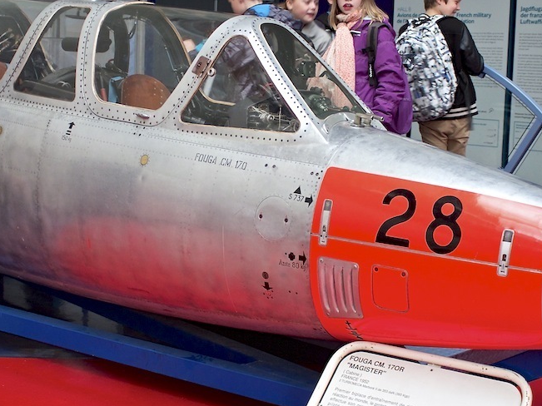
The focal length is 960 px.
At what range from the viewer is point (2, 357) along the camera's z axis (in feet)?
18.8

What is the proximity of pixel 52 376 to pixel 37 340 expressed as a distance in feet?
1.48

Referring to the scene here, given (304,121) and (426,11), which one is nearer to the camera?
(304,121)

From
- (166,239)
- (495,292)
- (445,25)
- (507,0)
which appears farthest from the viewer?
(507,0)

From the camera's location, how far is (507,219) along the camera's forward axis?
395cm

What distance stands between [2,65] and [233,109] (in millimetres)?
1907

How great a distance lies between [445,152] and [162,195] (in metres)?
1.39

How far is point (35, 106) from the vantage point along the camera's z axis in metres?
5.45

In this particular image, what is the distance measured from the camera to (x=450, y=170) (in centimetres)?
420

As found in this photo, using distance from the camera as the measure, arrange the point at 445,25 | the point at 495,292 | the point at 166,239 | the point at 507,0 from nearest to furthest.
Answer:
the point at 495,292 < the point at 166,239 < the point at 445,25 < the point at 507,0

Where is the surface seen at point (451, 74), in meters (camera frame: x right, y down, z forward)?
(1.19, -0.85, 6.33)

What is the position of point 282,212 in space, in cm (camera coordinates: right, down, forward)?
(5, 4, 440)

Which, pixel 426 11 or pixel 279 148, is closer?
pixel 279 148

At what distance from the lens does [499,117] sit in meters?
10.8

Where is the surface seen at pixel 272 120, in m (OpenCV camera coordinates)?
(0.01, -0.40, 4.64)

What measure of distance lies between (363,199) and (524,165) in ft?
11.9

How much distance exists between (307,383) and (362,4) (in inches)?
97.4

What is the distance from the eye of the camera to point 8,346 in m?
5.96

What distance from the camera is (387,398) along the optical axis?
411cm

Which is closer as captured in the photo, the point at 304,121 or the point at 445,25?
the point at 304,121

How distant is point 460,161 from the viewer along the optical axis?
4.32 metres

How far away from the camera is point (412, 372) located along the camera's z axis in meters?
4.15

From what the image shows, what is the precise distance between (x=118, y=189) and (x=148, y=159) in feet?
0.77
